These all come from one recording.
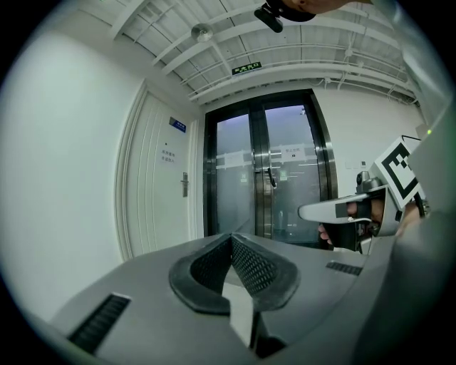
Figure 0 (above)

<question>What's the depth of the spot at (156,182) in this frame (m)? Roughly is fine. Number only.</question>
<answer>1.0</answer>
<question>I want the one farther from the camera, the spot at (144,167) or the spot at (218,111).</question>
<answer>spot at (218,111)</answer>
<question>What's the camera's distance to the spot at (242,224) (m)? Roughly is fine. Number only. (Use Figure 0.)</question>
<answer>1.5</answer>
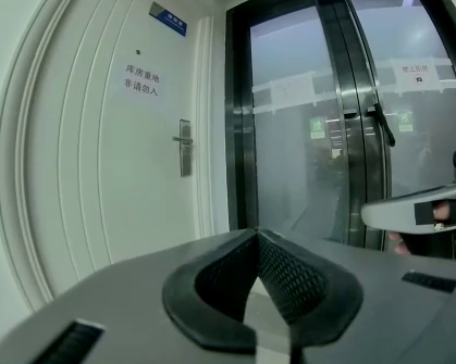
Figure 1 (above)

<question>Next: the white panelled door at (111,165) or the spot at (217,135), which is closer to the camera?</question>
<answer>white panelled door at (111,165)</answer>
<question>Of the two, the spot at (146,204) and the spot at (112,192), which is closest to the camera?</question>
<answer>spot at (112,192)</answer>
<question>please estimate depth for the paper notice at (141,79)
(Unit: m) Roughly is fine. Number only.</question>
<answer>0.7</answer>
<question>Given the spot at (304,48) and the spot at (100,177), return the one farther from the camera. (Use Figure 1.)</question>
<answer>spot at (304,48)</answer>
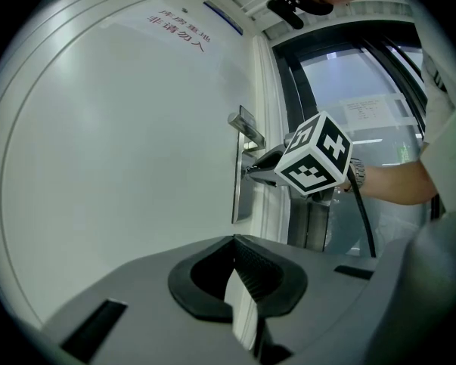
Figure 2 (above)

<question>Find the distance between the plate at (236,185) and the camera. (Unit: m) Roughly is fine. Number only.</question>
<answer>0.3</answer>
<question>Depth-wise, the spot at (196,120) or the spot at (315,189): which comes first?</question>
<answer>spot at (315,189)</answer>
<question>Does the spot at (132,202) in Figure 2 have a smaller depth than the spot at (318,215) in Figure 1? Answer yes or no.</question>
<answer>yes</answer>
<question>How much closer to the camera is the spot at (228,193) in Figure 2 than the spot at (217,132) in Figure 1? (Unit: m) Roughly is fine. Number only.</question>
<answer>0.8</answer>
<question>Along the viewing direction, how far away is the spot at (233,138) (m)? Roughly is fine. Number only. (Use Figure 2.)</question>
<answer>0.3</answer>
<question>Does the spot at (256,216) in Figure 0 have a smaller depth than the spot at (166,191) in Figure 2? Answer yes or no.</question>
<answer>no</answer>
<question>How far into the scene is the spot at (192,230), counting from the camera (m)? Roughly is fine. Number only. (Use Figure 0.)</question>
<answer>1.4</answer>
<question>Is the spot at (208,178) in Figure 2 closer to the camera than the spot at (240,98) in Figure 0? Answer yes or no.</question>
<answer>yes</answer>
